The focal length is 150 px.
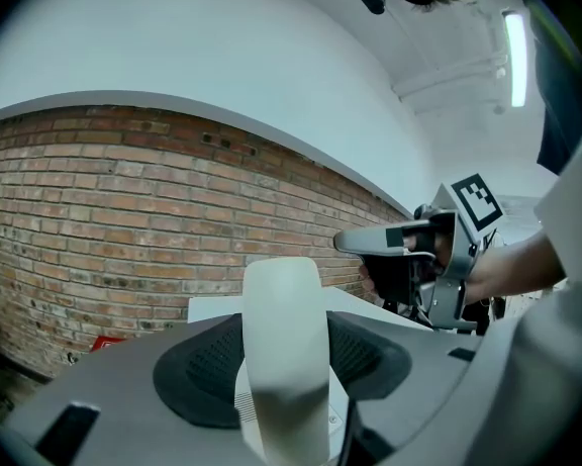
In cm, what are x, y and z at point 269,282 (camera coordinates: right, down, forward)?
(-1.2, 2.8, 8.2)

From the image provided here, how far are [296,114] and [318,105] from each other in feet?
0.565

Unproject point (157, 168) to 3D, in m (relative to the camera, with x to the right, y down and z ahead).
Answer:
(-0.466, -0.235, 0.406)

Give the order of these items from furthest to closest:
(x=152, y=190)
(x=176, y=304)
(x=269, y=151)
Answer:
(x=269, y=151) → (x=176, y=304) → (x=152, y=190)

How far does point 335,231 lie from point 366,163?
1.479 ft

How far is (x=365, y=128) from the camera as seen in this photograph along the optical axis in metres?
0.817

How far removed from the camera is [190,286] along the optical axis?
49.4cm

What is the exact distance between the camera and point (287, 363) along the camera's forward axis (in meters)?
0.067

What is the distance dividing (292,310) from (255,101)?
0.644m

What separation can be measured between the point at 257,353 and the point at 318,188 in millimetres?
817

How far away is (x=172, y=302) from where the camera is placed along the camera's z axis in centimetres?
45.3

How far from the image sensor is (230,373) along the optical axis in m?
0.063

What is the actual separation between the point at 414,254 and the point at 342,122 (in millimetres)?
837

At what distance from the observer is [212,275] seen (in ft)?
1.779

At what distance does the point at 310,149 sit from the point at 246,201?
35.8 centimetres

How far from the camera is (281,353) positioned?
6.9cm

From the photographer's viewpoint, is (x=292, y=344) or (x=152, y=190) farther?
(x=152, y=190)

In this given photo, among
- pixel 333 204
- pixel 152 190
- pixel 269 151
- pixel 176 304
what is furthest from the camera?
pixel 333 204

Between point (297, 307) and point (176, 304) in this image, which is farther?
point (176, 304)

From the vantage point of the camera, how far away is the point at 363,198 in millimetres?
1045

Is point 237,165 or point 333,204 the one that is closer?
point 237,165

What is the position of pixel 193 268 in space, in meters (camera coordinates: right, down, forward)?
(-0.365, 0.131, 0.500)

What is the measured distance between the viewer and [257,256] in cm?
64.2
